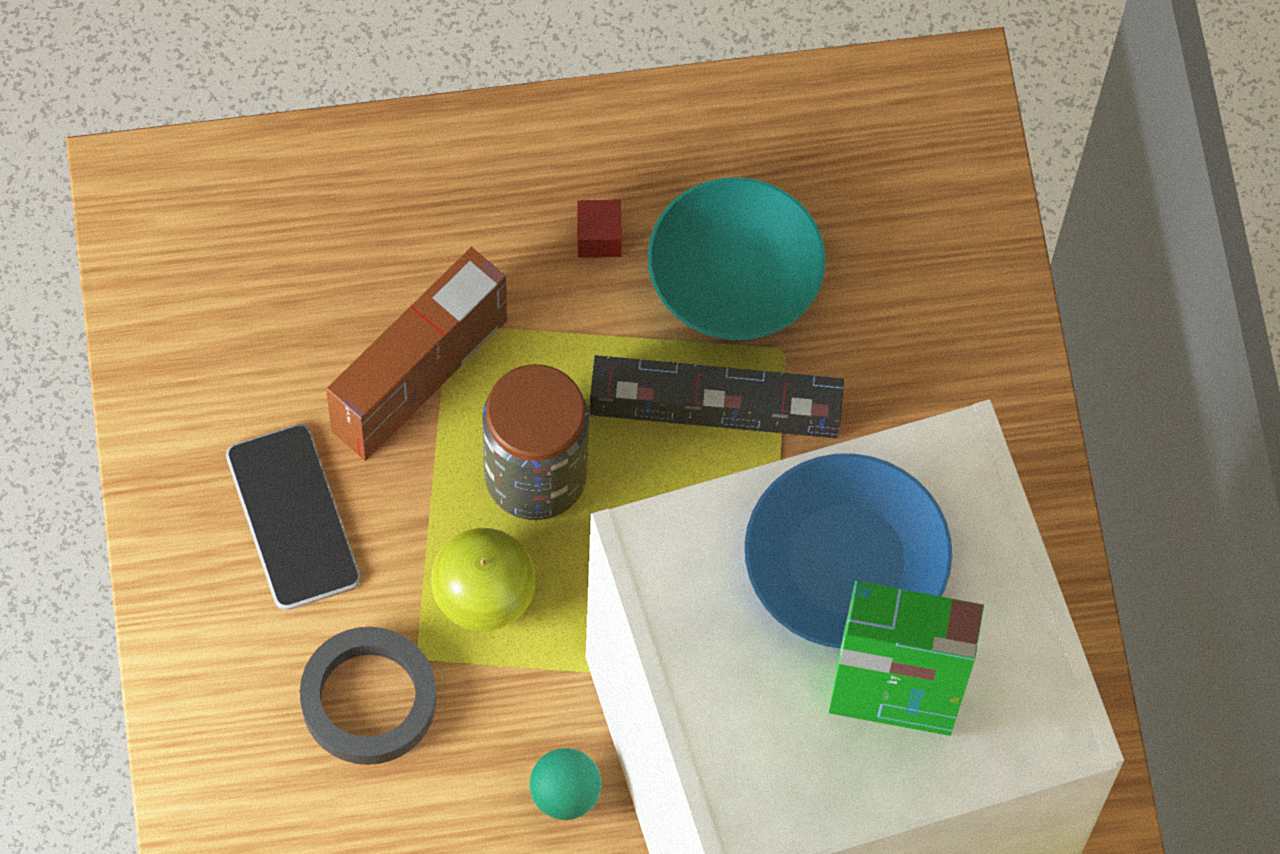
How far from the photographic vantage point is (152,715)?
328.2 cm

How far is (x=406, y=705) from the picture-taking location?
3.29 meters

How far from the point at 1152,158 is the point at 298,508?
0.79 metres

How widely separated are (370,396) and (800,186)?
0.43 metres

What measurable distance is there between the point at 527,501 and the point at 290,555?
0.20 m

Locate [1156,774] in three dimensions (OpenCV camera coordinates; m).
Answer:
(0.481, 0.323, 3.838)

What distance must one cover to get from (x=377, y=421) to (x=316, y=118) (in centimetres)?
30.8

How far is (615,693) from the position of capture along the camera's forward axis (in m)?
3.17

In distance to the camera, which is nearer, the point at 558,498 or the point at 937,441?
the point at 937,441

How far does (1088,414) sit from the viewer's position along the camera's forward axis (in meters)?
3.96

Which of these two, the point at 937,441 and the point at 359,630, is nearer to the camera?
the point at 937,441

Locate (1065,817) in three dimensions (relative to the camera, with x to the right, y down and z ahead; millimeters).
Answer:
(312, 287, 3028)

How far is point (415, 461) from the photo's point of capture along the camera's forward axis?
3.37 metres

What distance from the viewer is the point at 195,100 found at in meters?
4.49

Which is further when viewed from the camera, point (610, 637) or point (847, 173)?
point (847, 173)

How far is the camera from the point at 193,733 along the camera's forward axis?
3.28m

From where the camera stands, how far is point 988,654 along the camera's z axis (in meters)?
2.97

